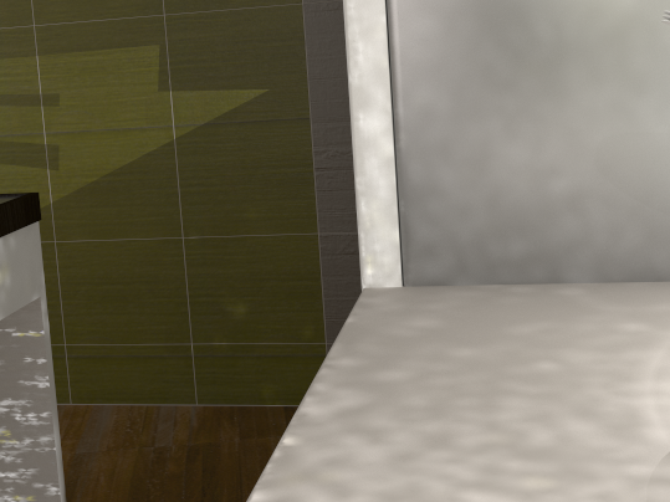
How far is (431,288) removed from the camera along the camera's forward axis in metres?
1.32

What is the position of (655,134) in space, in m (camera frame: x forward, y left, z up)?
(1.26, -0.36, 0.13)

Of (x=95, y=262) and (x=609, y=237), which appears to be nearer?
(x=609, y=237)

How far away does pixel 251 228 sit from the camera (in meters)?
4.10

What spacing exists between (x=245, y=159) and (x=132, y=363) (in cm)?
93

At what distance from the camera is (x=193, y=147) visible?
4.07 meters

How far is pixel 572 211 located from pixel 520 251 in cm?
8

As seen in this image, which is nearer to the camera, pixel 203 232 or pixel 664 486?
pixel 664 486

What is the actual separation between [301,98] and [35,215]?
6.73 ft

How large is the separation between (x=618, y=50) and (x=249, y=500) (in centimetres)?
73

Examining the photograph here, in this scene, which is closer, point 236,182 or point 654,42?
point 654,42

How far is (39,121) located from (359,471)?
3.60 metres

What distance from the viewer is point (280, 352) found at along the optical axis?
418cm

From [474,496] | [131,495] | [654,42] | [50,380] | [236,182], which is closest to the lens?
[474,496]

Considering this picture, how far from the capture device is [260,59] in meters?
3.96

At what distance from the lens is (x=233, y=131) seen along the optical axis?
4.04 metres

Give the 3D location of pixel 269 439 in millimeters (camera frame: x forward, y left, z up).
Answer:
(3896, 232, -654)

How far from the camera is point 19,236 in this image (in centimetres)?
197

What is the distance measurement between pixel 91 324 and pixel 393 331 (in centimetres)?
330

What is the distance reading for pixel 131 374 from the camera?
14.1 feet

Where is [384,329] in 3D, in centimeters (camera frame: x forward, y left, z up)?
(116, -5, -8)

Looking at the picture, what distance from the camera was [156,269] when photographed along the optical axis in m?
4.19

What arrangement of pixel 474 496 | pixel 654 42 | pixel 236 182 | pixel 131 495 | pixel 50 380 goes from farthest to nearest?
1. pixel 236 182
2. pixel 131 495
3. pixel 50 380
4. pixel 654 42
5. pixel 474 496
